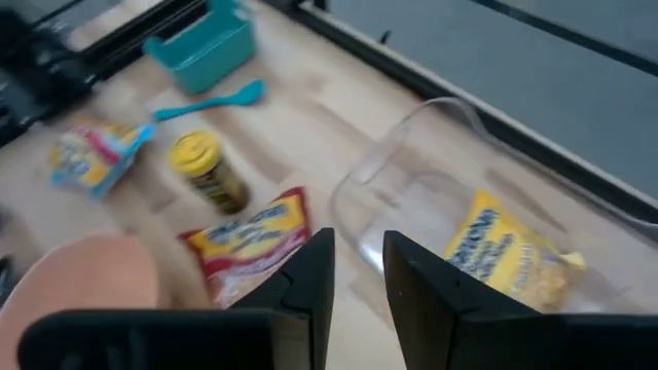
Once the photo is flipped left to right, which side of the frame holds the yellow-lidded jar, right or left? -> right
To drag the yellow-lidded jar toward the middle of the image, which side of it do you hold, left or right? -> right
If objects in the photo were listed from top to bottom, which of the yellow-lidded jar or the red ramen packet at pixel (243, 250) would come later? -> the red ramen packet
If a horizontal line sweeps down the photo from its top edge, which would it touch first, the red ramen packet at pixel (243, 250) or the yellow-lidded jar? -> the yellow-lidded jar
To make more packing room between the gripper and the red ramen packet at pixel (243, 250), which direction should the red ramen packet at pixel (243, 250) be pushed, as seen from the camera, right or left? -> left
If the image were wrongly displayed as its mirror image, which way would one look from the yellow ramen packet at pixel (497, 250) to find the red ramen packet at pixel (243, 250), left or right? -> right
